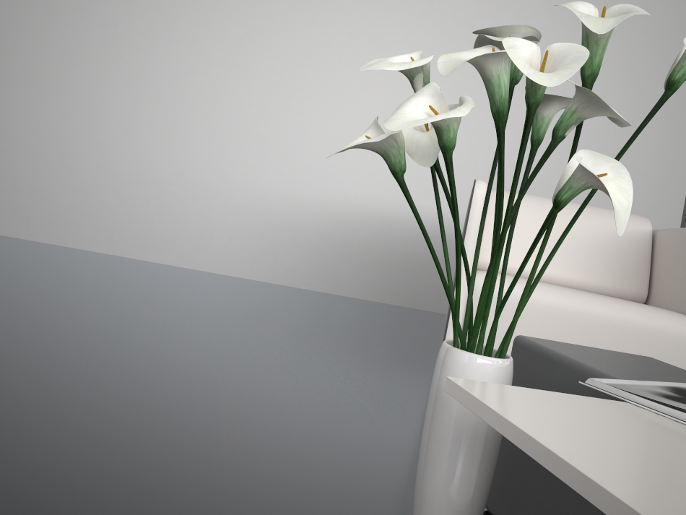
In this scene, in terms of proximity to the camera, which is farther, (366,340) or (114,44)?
(114,44)

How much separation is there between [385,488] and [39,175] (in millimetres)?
2886

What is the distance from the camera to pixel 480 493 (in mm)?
923

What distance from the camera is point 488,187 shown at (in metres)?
0.96

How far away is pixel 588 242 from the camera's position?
244cm

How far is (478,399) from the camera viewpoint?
0.64 m

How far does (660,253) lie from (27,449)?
213 centimetres

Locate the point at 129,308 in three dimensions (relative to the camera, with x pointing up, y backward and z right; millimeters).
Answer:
(-175, -2233, -739)

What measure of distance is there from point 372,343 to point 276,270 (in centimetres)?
130

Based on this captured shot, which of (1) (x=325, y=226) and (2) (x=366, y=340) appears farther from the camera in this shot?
(1) (x=325, y=226)

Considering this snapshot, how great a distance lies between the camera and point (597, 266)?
2.42m

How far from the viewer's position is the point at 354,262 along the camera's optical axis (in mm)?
3811

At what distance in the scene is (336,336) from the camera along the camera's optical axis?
8.30 feet

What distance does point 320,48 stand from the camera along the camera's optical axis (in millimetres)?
3625

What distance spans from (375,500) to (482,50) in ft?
2.51

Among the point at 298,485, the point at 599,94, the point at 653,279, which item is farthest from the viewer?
the point at 599,94

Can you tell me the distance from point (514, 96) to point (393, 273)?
4.43 feet

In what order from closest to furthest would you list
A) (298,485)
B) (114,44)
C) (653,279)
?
(298,485), (653,279), (114,44)

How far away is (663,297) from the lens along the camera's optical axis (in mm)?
2236

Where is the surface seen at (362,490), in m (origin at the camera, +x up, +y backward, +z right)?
(-0.40, -1.17, 0.03)

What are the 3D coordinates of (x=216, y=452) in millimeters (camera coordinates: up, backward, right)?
(-348, -1195, -227)

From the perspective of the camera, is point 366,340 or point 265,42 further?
point 265,42

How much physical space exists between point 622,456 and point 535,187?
3.67 m
